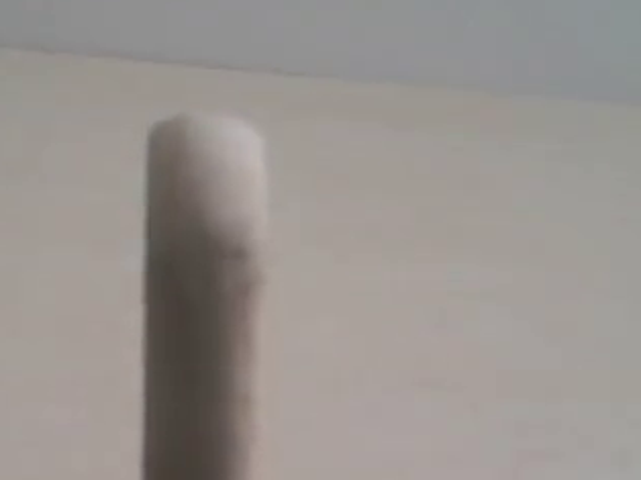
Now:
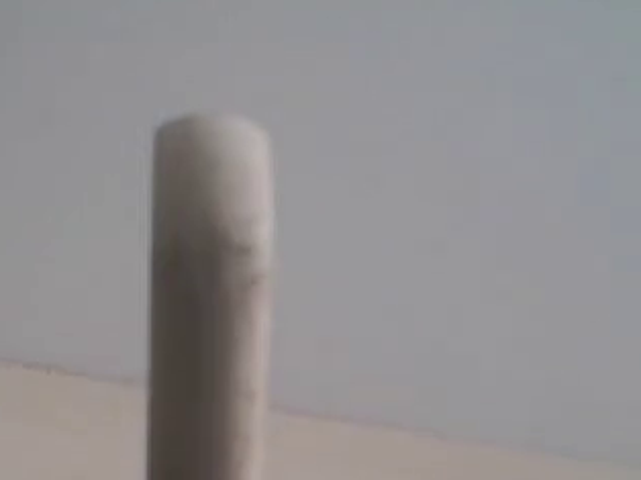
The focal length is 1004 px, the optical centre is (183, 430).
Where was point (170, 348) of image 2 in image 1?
moved
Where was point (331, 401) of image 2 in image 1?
[265, 37]
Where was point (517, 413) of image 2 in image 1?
[467, 28]
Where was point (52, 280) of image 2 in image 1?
out of view
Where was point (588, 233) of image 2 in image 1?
out of view
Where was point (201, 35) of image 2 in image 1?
out of view
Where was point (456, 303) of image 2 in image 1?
out of view
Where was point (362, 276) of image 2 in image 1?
out of view
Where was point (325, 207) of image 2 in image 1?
out of view
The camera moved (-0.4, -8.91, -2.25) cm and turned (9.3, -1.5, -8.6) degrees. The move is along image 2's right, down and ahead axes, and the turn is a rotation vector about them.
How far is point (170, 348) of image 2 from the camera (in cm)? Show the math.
Same point in image 1: it moved, so can't triangulate
Depth ≈ 8.3 cm
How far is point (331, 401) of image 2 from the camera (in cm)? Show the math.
Same point in image 1: (265, 37)
Lens distortion: small
Corrected for the turn = (265, 37) rotated by (-9.3, 1.5, 8.6) degrees = (331, 231)
Shift in y = 231 − 401 = -170 px
Pixels from centre = 231 − 430 = -199 px
Depth = (focal length × move down − pixels from centre × move ahead) / shift = (1004 × (-8.91) − (-199) × (-2.25)) / (-170) = (-8945.64 − 447.75) / (-170) = -9393.39 / (-170) = 55.3 cm
